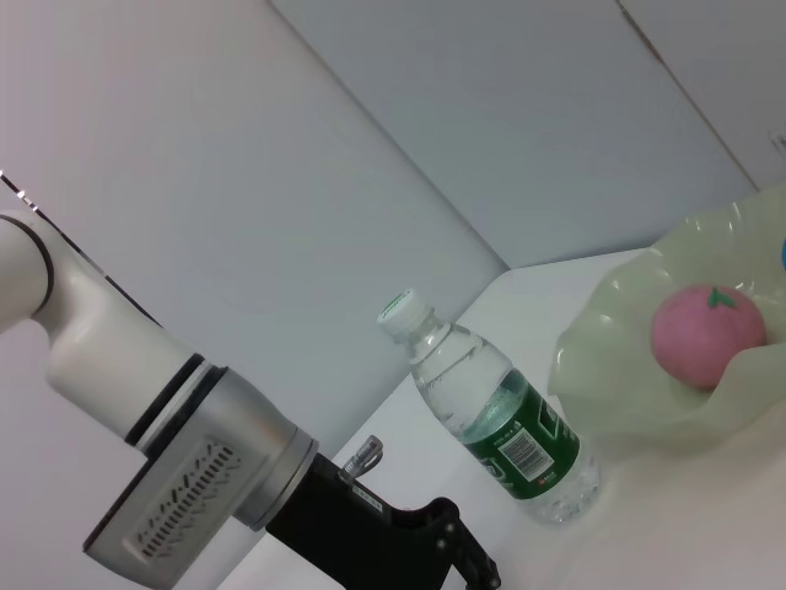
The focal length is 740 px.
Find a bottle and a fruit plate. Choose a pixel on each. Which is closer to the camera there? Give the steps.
Bottle: at (468, 381), depth ≈ 45.6 cm
Fruit plate: at (607, 380), depth ≈ 52.4 cm
Comparison: 45.6 < 52.4
Closer to the camera: bottle
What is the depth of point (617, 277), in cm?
56.8
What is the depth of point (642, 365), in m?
0.531
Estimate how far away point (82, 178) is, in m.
0.821
